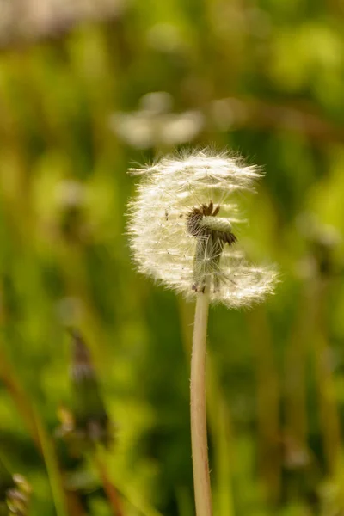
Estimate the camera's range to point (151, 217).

about 312 millimetres

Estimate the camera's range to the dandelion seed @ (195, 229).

about 291 millimetres

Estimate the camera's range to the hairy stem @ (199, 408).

about 285 millimetres

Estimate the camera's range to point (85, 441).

about 361 millimetres

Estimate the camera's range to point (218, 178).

about 299 millimetres

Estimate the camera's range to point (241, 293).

about 300 millimetres

